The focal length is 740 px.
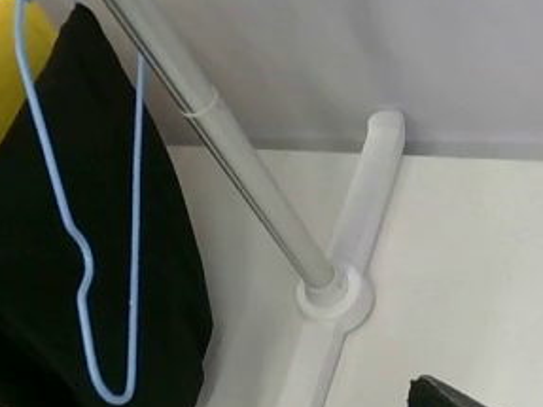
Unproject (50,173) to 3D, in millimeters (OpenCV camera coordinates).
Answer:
(-130, -18, 429)

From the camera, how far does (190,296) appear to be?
1.821 feet

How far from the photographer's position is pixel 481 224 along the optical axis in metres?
0.624

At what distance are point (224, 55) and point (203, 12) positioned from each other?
5.1 cm

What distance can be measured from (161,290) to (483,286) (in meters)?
0.251

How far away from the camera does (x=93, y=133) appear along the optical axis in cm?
50.9

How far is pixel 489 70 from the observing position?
62.1 centimetres

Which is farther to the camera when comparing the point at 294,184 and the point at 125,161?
the point at 294,184

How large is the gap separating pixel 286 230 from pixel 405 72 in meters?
0.208

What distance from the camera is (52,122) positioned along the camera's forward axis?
47.9 centimetres

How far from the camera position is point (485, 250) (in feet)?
1.993

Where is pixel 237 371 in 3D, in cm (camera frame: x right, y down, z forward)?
(-2.9, 14.2, 61.5)

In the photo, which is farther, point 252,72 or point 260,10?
point 252,72

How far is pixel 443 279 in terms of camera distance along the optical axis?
60.4cm

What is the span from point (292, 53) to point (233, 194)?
0.485ft

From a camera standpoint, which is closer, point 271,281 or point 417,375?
point 417,375

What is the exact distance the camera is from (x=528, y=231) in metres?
0.606

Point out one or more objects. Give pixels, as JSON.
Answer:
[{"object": "blue hanger", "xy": [87, 267]}]
